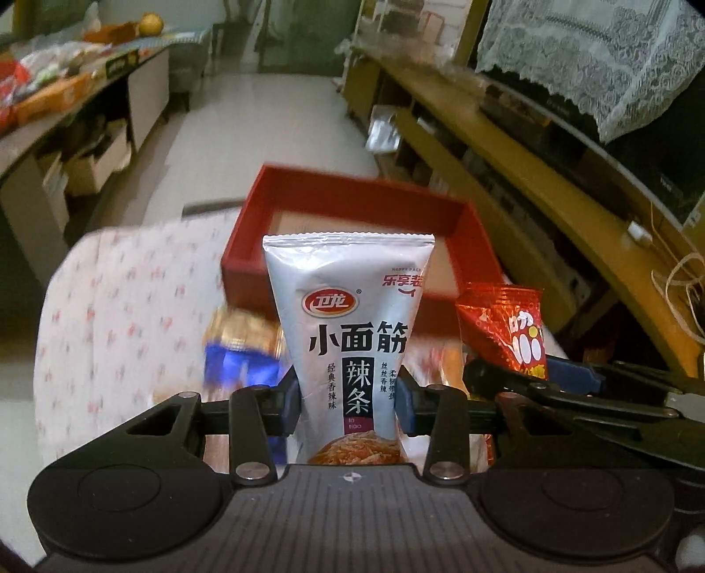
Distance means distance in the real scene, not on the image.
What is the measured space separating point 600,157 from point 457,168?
0.37 meters

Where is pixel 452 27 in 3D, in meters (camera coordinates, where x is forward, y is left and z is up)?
(1.008, -0.429, 1.158)

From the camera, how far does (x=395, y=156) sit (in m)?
0.89

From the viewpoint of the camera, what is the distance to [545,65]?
20.00 inches

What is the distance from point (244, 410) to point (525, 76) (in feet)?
2.84

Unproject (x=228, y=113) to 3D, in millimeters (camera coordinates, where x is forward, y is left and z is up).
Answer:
(1344, 599, 892)

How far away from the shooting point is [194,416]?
0.08 m

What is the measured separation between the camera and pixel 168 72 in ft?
3.37

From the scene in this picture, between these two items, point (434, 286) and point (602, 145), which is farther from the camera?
point (602, 145)

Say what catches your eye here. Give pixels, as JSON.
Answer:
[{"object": "red packet", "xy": [507, 326]}]

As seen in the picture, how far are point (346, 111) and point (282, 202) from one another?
1.48m

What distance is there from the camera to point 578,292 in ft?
1.27

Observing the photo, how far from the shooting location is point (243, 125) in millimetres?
1265

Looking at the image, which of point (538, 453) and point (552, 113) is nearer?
point (538, 453)

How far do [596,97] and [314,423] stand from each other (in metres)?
0.73

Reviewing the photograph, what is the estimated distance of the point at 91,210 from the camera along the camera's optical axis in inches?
23.11

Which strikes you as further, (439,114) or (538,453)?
(439,114)

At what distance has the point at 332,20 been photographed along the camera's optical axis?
1874 mm
